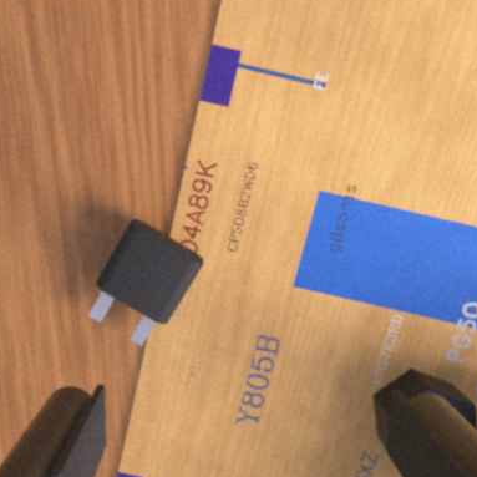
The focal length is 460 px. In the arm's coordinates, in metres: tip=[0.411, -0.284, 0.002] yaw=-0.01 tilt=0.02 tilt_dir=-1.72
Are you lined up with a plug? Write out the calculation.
Plug: at (146, 277)
Where the gripper would land: (230, 302)
Error right in the image ~ -0.037 m
Error up in the image ~ 0.017 m
Image right, in the arm's axes = (cos(yaw), sin(yaw)) = (cos(-0.01), sin(-0.01)) = (1.000, -0.010)
Image up, in the arm's axes = (-sin(yaw), cos(yaw)) = (0.010, 1.000)
Move = error right * image right + error up * image up = -0.037 * (1.000, -0.010) + 0.017 * (0.010, 1.000) = (-0.037, 0.017) m
New position = tip + move = (0.411, -0.284) + (-0.037, 0.017) = (0.374, -0.267) m
Distance to move = sqrt((-0.037)**2 + 0.017**2) = 0.041 m
Lined up (within 0.02 m)? 0.041 >= 0.02, so no
